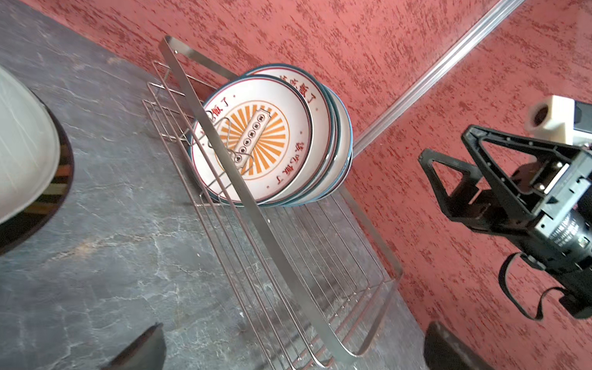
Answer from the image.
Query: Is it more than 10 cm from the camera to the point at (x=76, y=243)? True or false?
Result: True.
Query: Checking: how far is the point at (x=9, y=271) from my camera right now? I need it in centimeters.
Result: 17.7 cm.
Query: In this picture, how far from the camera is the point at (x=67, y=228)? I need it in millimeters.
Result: 220 mm.
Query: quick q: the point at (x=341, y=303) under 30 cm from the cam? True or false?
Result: False.
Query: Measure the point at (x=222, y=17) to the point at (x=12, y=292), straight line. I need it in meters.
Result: 0.475 m.
